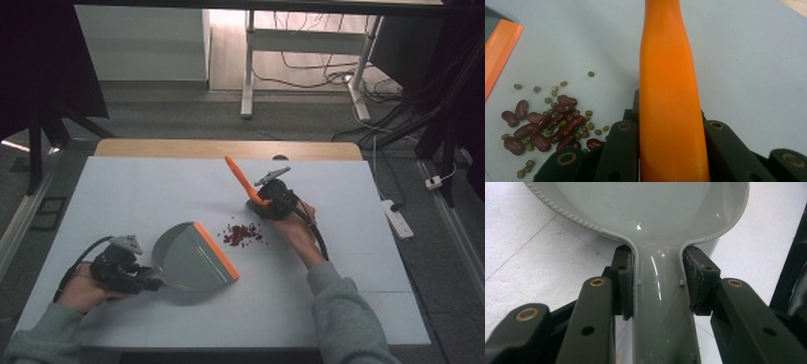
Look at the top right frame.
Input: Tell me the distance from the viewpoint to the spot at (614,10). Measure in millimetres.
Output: Approx. 163 millimetres
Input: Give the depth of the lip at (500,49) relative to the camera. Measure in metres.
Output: Approx. 0.140 metres
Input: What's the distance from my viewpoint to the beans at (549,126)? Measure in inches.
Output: Approx. 4.7 inches
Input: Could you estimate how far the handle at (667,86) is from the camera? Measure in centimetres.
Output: Approx. 7.2 centimetres
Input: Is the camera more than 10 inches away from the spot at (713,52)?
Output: No
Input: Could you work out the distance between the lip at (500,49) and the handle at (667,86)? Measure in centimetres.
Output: Approx. 15.3 centimetres
